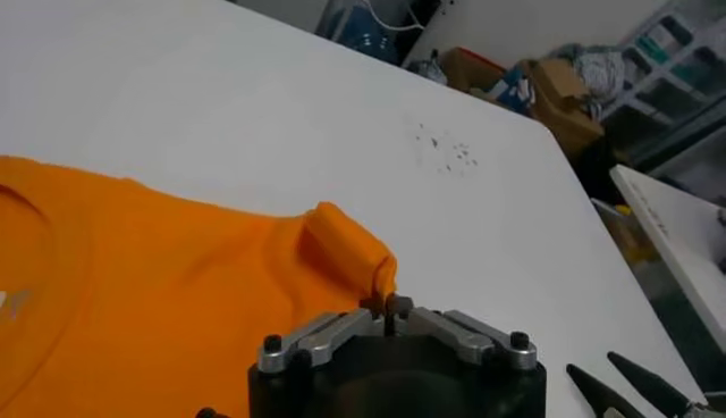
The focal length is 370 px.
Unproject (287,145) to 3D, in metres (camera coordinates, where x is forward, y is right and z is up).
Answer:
(0.375, -0.079, 0.067)

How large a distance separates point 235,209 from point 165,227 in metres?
0.06

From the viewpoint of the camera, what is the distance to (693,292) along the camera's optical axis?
1.832 feet

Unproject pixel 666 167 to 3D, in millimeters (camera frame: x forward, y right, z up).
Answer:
(2224, 1810, 270)

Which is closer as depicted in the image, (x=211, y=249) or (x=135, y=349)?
(x=135, y=349)

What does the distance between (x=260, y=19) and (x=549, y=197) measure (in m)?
0.49

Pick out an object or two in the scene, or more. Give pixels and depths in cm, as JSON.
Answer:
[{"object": "T-shirt", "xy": [160, 284], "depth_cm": 25.1}]

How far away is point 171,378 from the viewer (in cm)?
23.5

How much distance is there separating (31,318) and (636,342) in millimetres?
621

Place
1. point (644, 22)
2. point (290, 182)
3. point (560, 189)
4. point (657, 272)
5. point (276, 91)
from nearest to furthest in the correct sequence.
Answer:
1. point (290, 182)
2. point (276, 91)
3. point (560, 189)
4. point (657, 272)
5. point (644, 22)

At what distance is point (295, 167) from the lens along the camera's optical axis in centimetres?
36.4

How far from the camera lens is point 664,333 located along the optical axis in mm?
524

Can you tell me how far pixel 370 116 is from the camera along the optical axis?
1.540 ft

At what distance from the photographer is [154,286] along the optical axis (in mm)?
250

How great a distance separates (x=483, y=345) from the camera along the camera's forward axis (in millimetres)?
160

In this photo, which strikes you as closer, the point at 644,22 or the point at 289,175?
the point at 289,175

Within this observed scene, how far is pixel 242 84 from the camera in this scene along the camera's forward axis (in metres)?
0.39

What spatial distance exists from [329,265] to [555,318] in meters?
0.30
